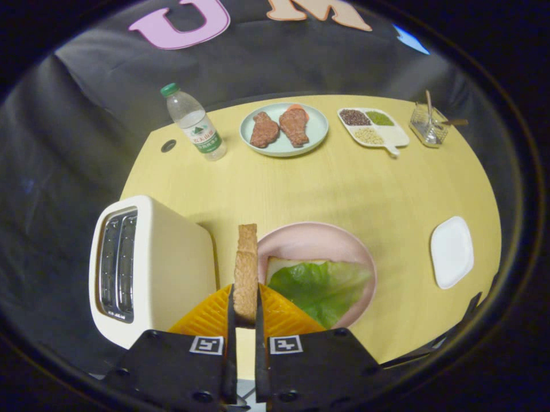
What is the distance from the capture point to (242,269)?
12.1 cm

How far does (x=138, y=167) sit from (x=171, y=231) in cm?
47.3

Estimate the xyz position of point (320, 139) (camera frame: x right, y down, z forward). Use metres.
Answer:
(0.101, -0.163, 0.372)

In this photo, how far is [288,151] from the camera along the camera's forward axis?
36.5 cm

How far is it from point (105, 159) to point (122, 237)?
25.58 inches

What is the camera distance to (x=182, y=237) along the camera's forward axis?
21.4 centimetres

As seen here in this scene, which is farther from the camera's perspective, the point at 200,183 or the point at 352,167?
the point at 200,183

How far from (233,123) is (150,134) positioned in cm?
40.5

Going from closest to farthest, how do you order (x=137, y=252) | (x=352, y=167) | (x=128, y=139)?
(x=137, y=252)
(x=352, y=167)
(x=128, y=139)

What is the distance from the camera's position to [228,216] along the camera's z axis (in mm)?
340

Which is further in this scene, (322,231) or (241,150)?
(241,150)

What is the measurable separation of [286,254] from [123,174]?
774 mm

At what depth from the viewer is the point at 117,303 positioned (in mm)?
127

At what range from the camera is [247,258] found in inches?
5.01

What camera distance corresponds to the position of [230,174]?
39.2 cm

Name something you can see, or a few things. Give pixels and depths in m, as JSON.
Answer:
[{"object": "bread slice", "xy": [246, 268], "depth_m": 0.122}, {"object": "greens", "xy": [321, 286], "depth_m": 0.231}]

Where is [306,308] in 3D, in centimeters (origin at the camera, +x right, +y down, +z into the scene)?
(4.8, 15.7, 21.8)

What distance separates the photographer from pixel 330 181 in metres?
0.345
